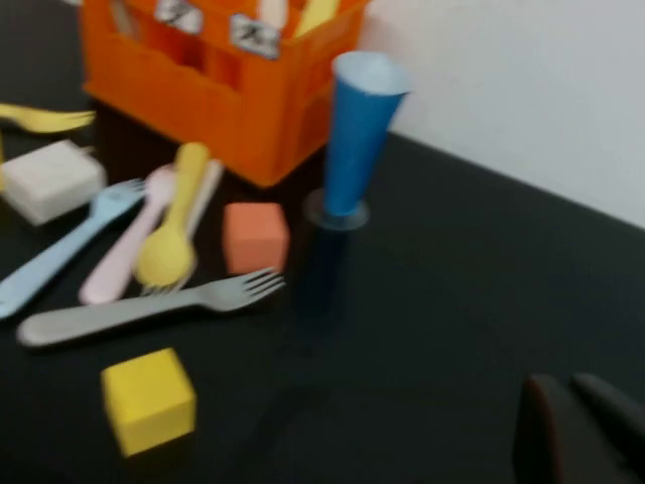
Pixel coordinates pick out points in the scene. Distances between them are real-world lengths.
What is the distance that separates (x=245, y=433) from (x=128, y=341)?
0.294 ft

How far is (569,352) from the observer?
44.1cm

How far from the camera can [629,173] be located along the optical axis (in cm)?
54.5

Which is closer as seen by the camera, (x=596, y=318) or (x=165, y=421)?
(x=165, y=421)

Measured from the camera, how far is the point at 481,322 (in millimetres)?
441

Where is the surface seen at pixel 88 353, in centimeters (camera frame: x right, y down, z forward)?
(-12.9, 6.0, 34.9)

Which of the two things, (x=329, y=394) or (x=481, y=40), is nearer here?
(x=329, y=394)

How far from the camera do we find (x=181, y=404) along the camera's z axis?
31.2cm

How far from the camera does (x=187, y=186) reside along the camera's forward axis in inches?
19.01

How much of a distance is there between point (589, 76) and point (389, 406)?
335 millimetres

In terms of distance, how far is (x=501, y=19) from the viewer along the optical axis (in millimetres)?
522

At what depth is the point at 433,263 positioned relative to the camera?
475 mm

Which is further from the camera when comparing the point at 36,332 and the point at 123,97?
the point at 123,97

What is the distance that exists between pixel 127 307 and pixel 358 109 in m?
0.198

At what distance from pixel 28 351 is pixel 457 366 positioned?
0.865ft

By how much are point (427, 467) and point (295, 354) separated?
102 mm

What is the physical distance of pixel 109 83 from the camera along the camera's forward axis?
558mm

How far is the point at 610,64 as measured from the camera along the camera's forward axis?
19.70 inches

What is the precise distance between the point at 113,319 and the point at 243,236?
0.331 feet

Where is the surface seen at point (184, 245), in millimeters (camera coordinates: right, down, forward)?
(-91, -2, 429)

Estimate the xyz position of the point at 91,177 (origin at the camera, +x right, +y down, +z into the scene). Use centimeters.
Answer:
(-16.5, -5.3, 45.2)
